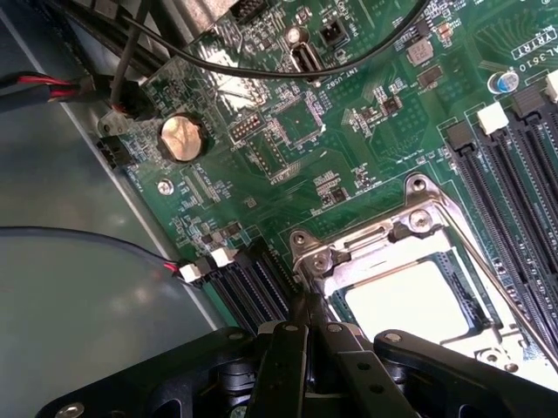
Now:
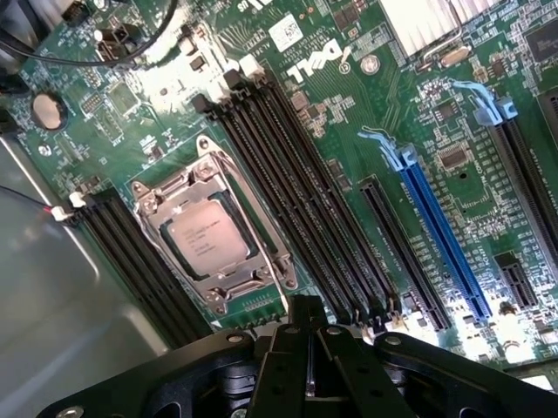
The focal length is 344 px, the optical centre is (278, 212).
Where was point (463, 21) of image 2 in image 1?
out of view
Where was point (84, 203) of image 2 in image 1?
[229, 261]
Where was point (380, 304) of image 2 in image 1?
out of view
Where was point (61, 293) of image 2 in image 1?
hidden
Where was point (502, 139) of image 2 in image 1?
out of view
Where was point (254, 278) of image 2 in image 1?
hidden
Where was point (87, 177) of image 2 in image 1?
[222, 222]
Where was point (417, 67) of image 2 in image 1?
out of view
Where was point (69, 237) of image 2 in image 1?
[190, 299]
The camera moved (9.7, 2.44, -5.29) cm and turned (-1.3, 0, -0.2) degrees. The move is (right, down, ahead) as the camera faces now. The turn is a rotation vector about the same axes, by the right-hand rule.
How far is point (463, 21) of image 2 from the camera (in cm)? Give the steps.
Same point in image 1: out of view, so can't triangulate
Depth by eye: about 13.3 cm
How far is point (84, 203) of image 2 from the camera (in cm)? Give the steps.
Same point in image 1: (229, 261)
Lens distortion: small
With the camera's turn undone = (229, 261) rotated by (1.3, 0, 0.2) degrees = (229, 253)
Parallax in x = 229 - 84 = 145 px
Pixels from centre = 229 - 278 = -49 px
Depth = (focal length * move right - pixels from centre * move ahead) / parallax = (344 * 9.7 - (-49) * (-5.29)) / 145 = (3336.8 - 259.21) / 145 = 3077.59 / 145 = 21.2 cm
